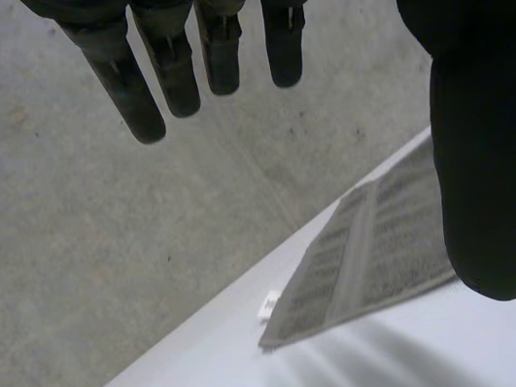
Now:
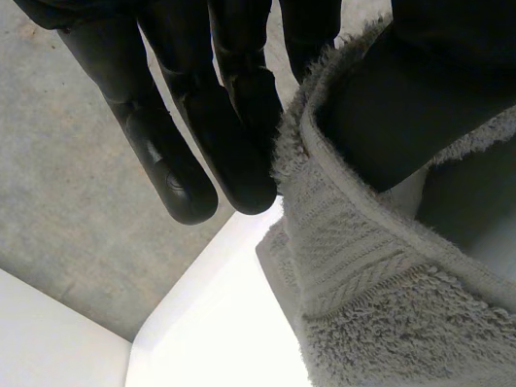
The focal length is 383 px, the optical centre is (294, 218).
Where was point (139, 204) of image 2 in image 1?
[76, 301]
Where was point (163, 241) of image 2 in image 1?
[91, 345]
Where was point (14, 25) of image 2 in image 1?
[6, 111]
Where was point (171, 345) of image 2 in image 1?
out of view
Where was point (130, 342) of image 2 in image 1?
out of view
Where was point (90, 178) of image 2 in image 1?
[32, 264]
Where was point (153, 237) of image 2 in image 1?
[80, 339]
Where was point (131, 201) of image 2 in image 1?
[68, 296]
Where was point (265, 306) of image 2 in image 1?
out of view
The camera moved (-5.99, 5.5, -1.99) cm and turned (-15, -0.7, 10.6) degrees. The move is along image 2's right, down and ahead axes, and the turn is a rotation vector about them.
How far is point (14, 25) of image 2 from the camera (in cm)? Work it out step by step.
In image 1: (6, 111)
Lens distortion: small
Corrected for the turn = (6, 111) rotated by (15, 0.7, -10.6) degrees = (-40, 57)
Shift in x = -40 - 14 = -54 px
Pixels from centre = -40 - 294 = -334 px
Depth = (focal length * move right - pixels from centre * move ahead) / shift = (383 * (-5.99) - (-334) * (-1.99)) / (-54) = (-2294.17 - 664.66) / (-54) = -2958.83 / (-54) = 54.8 cm
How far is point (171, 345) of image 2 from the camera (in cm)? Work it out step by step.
In image 1: out of view, so can't triangulate
Depth by eye ≈ 50.8 cm
